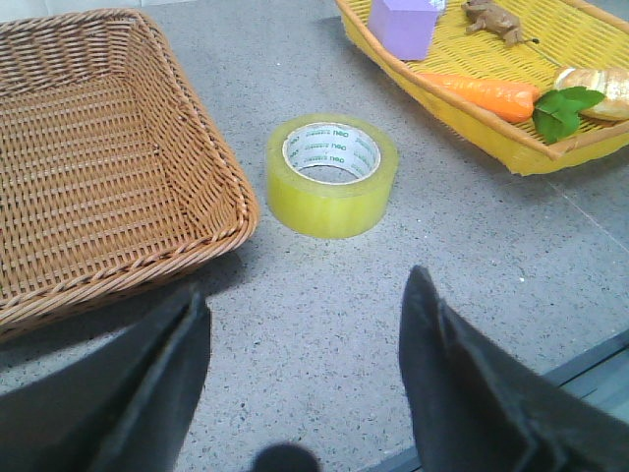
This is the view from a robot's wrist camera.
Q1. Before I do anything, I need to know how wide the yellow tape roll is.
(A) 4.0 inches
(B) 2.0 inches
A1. A

